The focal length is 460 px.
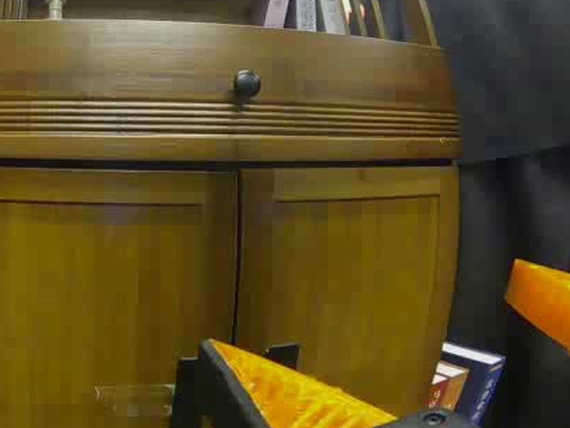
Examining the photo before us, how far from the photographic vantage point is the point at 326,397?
0.12 m

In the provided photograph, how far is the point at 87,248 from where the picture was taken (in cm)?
34.7

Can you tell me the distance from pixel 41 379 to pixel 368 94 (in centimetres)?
44.8

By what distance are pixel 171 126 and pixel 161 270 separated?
5.64 inches

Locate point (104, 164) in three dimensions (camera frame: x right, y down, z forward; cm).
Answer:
(-15.1, -4.7, 35.1)

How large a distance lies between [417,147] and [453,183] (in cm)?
8.2

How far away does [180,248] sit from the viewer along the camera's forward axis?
382 mm

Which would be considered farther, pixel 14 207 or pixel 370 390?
pixel 370 390

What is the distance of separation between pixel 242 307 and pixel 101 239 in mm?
150

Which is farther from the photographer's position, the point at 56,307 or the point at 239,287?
the point at 239,287

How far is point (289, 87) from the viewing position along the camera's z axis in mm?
419

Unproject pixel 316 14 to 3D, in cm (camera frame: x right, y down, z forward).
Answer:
(7.8, -37.0, 69.7)

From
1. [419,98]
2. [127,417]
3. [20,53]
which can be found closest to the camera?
[20,53]

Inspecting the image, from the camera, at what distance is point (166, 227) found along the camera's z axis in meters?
0.38

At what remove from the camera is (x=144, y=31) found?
36.5 centimetres

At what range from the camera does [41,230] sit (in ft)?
1.08

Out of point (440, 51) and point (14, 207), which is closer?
point (14, 207)

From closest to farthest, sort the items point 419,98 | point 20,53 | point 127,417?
point 20,53, point 127,417, point 419,98

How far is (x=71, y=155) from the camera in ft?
1.09

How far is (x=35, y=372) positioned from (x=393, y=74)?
1.619 feet

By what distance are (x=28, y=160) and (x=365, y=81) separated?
34.6 cm

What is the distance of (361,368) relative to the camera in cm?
48.3

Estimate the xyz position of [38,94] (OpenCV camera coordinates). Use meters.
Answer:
(-0.205, -0.115, 0.323)
